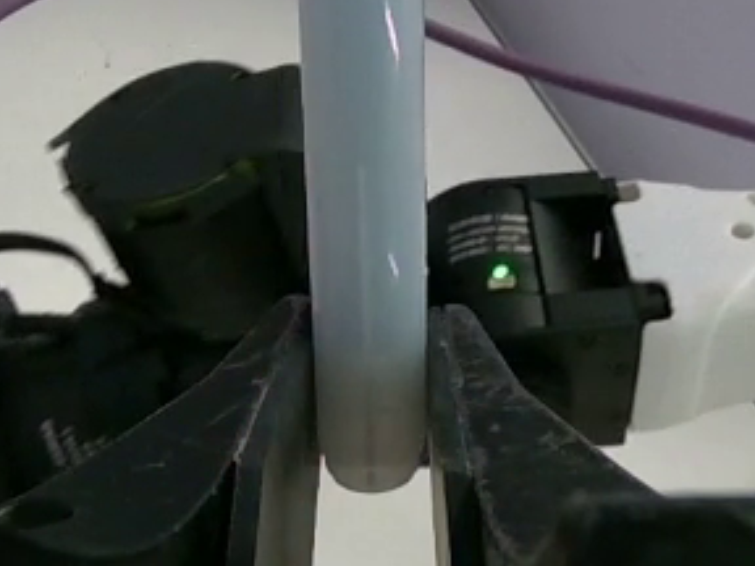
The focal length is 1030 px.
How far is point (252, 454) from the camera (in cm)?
8.9
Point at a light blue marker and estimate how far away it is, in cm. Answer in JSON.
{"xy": [363, 90], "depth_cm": 11.3}
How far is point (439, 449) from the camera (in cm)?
8.9
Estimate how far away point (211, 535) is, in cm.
6.5
